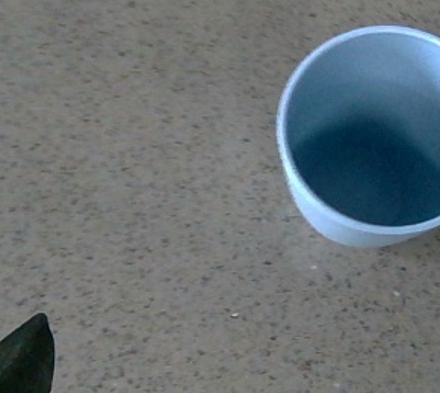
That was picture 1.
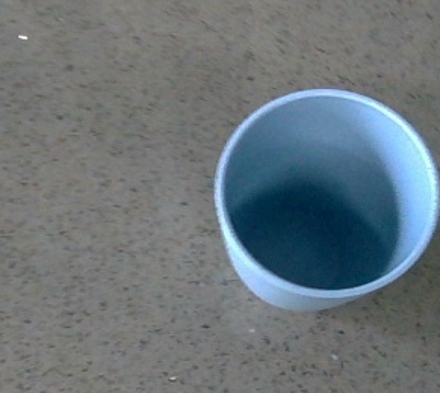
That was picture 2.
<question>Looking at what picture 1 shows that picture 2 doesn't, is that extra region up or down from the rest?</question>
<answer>down</answer>
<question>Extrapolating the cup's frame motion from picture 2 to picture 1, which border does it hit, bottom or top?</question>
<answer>top</answer>
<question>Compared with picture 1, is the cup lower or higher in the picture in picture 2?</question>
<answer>lower</answer>
